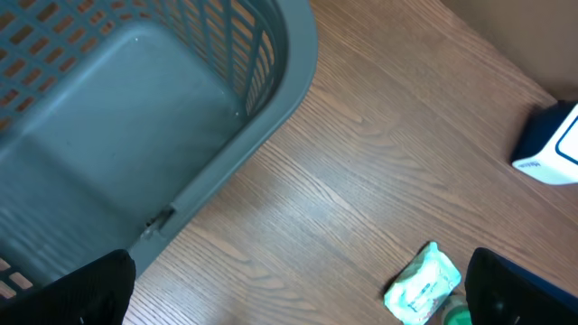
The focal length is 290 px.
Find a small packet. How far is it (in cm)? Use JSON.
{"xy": [422, 287], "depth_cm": 44.6}
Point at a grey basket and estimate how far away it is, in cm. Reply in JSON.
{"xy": [153, 85], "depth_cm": 43.6}
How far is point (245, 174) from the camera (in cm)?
45.2
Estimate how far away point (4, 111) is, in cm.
36.6
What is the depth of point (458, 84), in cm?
50.2
